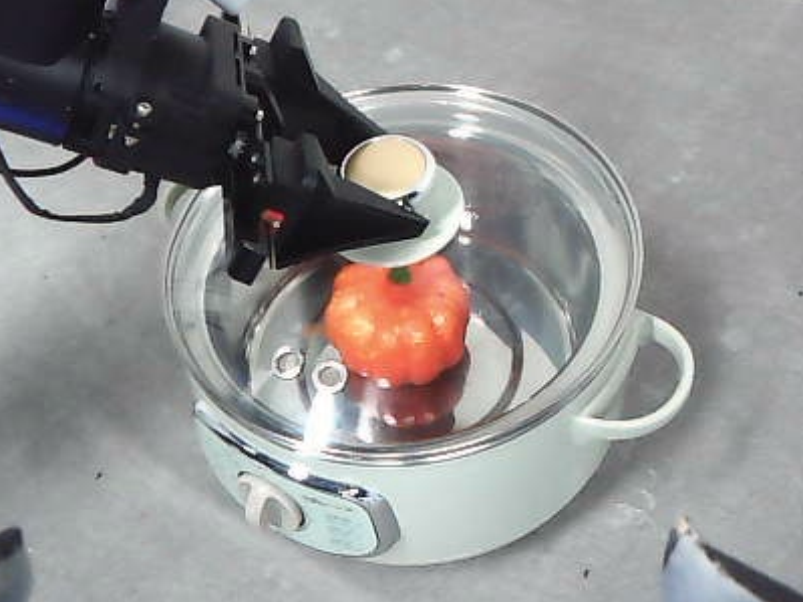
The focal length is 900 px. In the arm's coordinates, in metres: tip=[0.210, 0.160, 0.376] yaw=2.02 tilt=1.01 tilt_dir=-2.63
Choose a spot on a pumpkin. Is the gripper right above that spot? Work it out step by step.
Pumpkin: at (395, 319)
Going straight down, the gripper lands: below the image
Offset right in the image ≈ 0.003 m
Offset up in the image ≈ 0.256 m
Image right, in the arm's axes = (cos(yaw), sin(yaw)) = (cos(2.02), sin(2.02)) = (-0.434, 0.901)
Image up, in the arm's axes = (-sin(yaw), cos(yaw)) = (-0.901, -0.434)
Move = offset right × image right + offset up × image up = 0.003 × (-0.434, 0.901) + 0.256 × (-0.901, -0.434) = (-0.232, -0.108) m
Goal = tip + move = (0.210, 0.160) + (-0.232, -0.108) = (-0.022, 0.052) m
Distance to move = √((-0.232)² + (-0.108)²) = 0.256 m
Lined up (within 0.02 m)? 0.256 ≥ 0.02, so no
